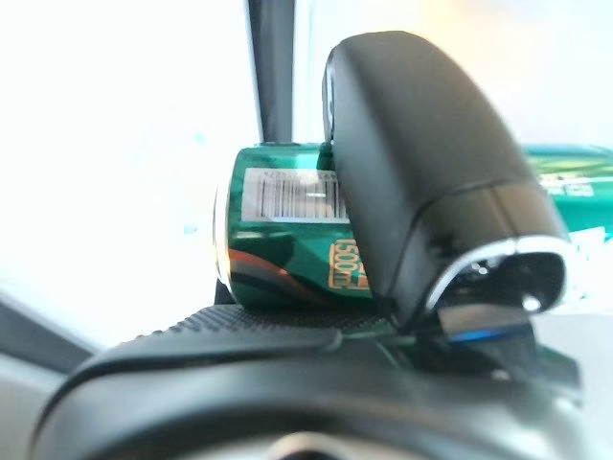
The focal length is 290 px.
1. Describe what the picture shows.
A shiny green drink container with a barcode lies on its side behind a black gripper, against a bright, washed-out background.
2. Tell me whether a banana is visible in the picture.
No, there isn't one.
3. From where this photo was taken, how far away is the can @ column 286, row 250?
Approximately 8.0 centimeters
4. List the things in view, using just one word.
Can
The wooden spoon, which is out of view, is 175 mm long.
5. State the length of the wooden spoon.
175 mm
